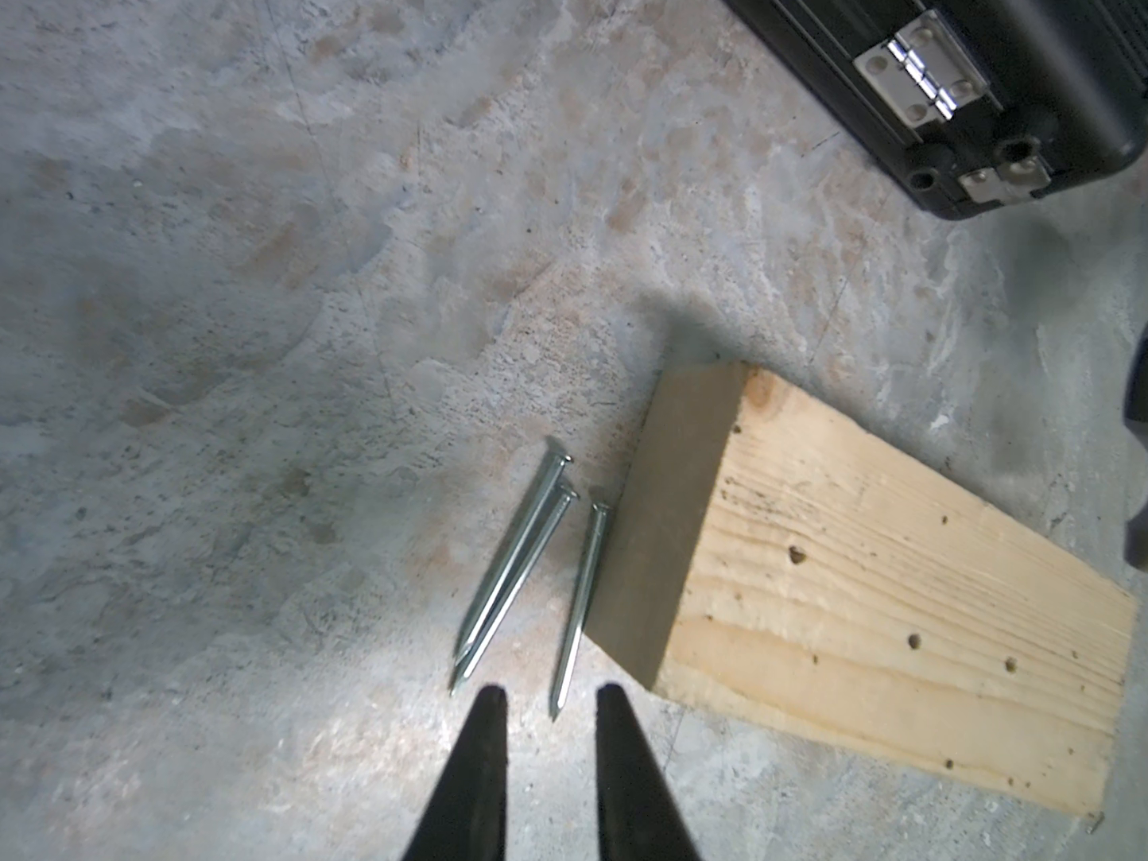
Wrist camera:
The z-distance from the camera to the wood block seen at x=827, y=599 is 142 mm.
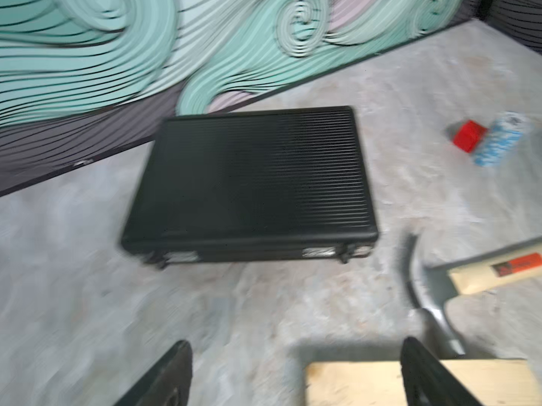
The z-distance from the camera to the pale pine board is 228 mm.
